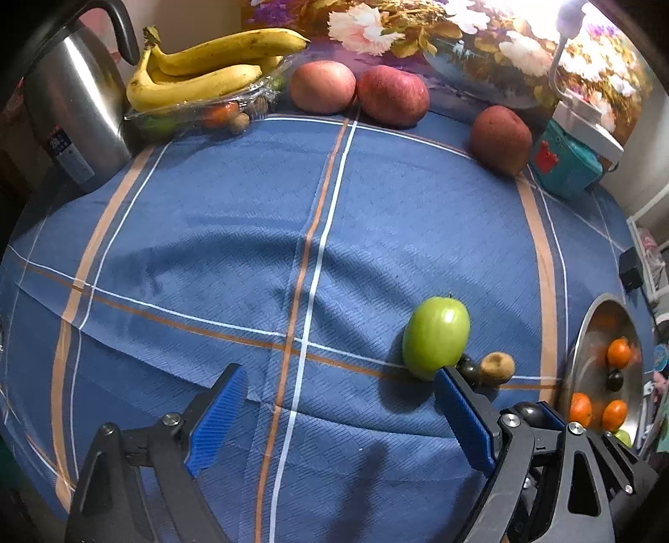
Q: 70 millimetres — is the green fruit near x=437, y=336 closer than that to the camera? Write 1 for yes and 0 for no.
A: 0
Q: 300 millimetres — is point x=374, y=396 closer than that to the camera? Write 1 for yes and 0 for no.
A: 1
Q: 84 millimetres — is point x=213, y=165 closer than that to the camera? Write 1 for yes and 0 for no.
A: 0
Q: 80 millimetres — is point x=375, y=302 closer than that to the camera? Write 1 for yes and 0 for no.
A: 0
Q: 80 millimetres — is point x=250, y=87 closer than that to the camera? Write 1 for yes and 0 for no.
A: 0
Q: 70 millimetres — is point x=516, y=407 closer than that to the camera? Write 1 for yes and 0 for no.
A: 0
